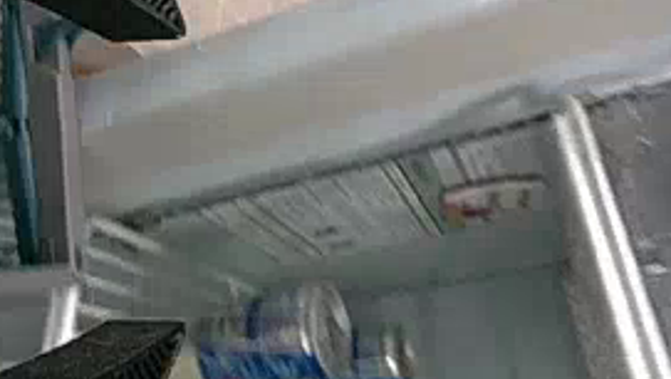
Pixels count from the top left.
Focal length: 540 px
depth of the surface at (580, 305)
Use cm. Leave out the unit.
49.5

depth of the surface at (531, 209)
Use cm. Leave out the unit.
38.8

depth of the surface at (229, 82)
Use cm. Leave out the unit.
26.1

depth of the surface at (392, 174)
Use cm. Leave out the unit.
33.7

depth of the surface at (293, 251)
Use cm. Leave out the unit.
44.9

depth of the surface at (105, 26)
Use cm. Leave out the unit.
15.9

